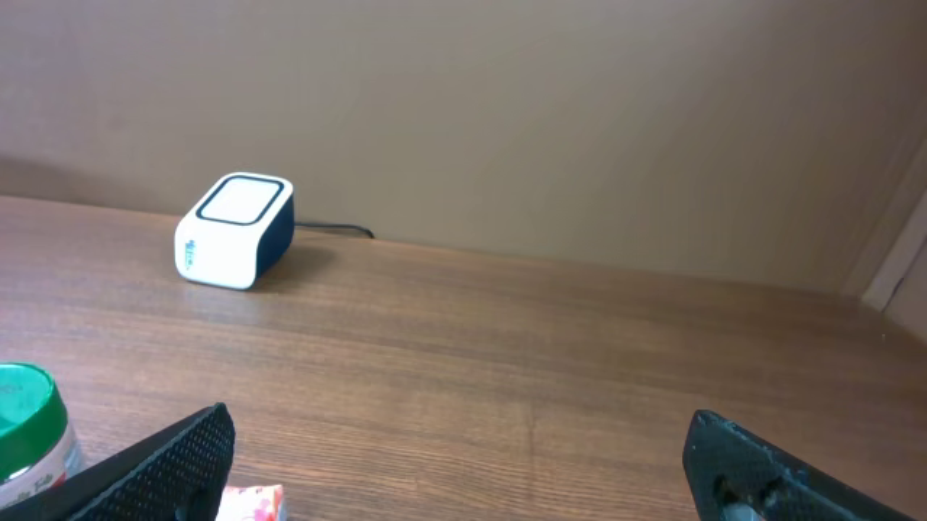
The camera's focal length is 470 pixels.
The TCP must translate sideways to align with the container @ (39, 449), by 19.4 centimetres to the left.
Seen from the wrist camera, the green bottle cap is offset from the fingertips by 19.4 centimetres to the left.
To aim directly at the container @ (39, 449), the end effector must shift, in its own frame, down.
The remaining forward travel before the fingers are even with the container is 8.6 centimetres.
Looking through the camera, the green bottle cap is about 21.2 centimetres away.
